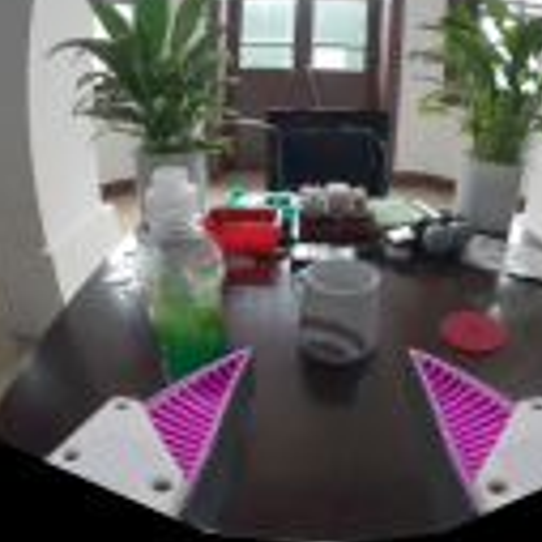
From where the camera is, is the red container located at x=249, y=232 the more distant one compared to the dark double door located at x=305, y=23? no
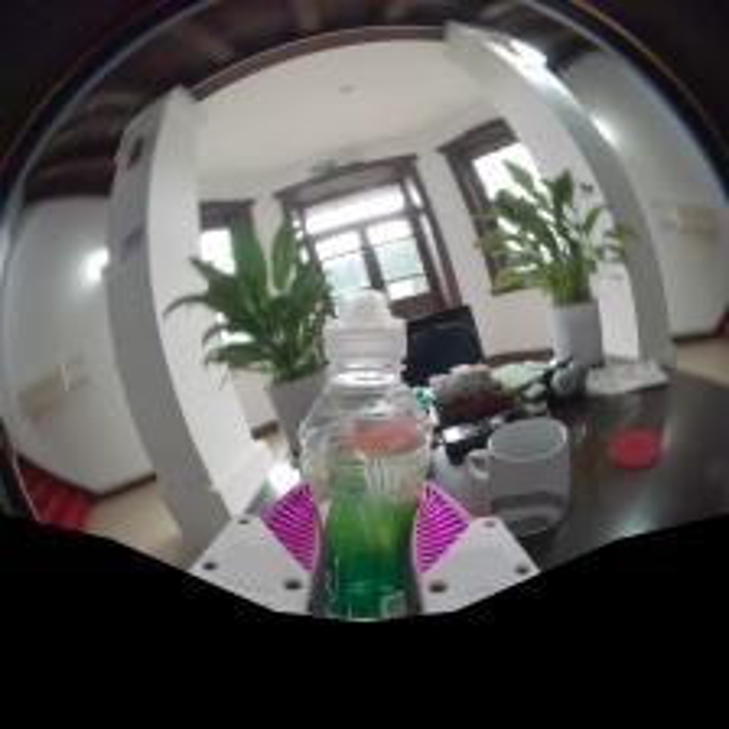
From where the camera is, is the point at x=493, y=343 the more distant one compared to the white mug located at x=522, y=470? yes
